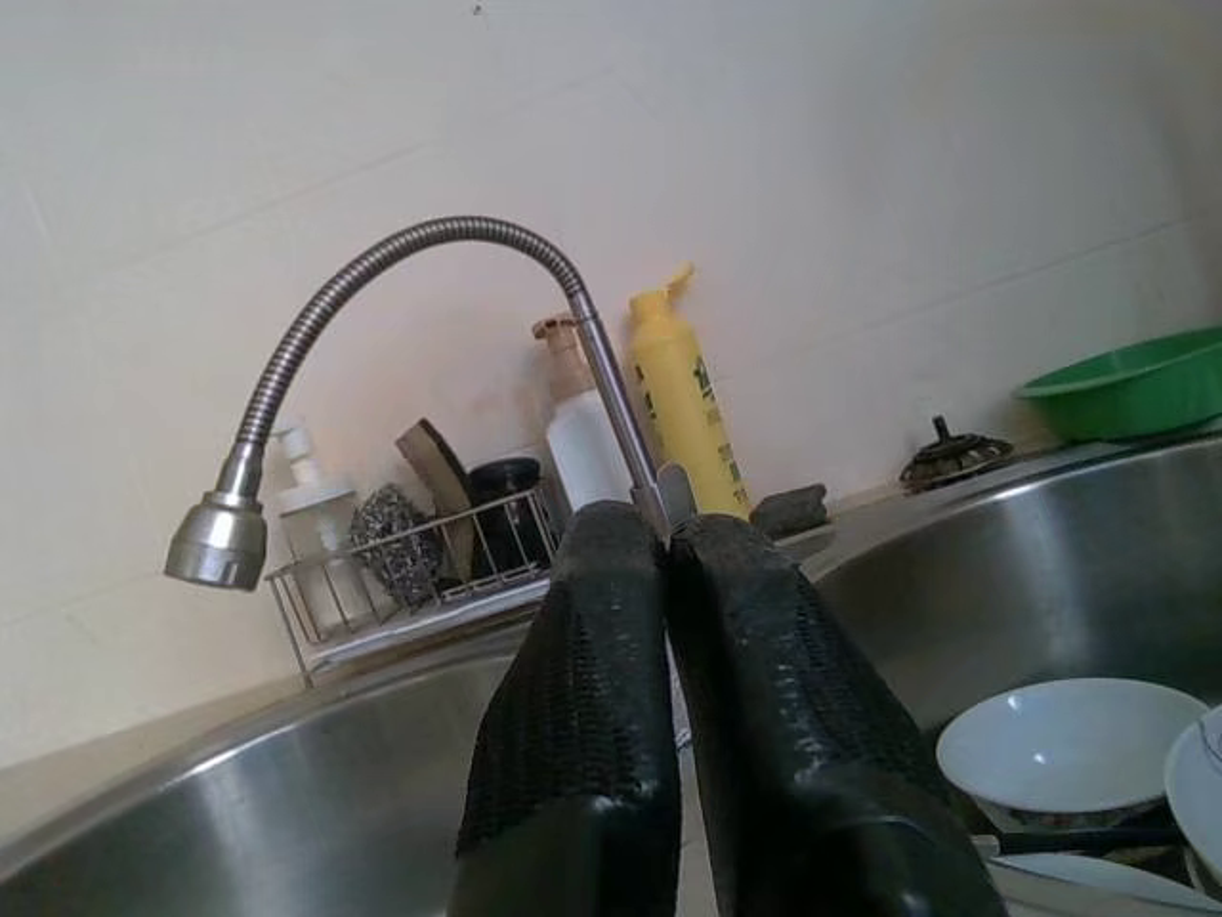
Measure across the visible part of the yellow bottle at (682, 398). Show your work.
Physical size ≈ 4.8 cm
Edge pixels: (646, 407), (713, 391)
Size in the image = √((713 - 646)² + (407 - 391)²) = 69 px
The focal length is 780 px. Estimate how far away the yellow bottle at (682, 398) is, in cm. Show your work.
Depth = focal length × physical size / size in the image = 780 × 4.8 / 69 = 54.3 cm
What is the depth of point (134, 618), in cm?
59.0
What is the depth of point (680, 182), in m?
0.553
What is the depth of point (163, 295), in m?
0.574
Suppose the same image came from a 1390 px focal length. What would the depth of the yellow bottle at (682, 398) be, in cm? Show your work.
Depth = focal length × physical size / size in the image = 1390 × 4.8 / 69 = 96.7 cm
